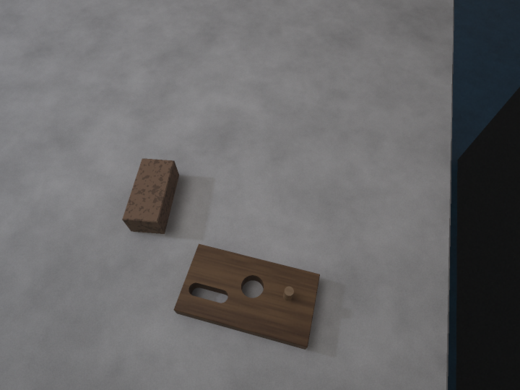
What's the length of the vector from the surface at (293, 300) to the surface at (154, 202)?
0.138 metres
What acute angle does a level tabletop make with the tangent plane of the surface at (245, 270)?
0 deg
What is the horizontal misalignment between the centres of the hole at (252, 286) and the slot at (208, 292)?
0.034 metres
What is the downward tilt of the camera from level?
59 deg
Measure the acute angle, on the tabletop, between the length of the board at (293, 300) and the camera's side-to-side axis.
15 deg
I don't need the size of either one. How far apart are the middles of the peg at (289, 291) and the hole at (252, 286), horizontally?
0.028 metres
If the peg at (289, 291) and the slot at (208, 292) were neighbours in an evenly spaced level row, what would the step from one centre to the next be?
0.060 metres
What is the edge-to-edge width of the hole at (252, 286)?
0.017 metres
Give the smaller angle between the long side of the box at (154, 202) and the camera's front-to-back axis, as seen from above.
4 deg
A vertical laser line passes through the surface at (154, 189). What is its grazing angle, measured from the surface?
90 deg
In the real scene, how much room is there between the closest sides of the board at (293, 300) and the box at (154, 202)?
0.036 metres
